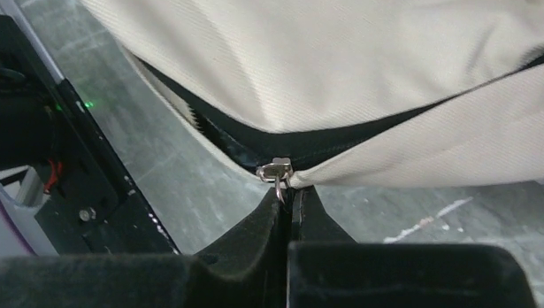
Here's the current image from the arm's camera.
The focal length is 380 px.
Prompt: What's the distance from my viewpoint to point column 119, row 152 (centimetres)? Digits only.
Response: 33.7

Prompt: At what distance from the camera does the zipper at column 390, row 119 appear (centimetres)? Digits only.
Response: 13.0

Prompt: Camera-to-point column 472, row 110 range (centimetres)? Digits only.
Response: 12.3

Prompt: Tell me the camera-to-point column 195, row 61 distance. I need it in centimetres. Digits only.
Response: 13.8

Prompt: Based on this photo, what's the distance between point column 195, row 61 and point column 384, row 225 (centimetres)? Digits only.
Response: 16.9

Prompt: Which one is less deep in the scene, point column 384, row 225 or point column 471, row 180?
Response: point column 471, row 180

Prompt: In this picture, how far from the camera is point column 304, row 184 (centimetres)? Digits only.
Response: 12.9

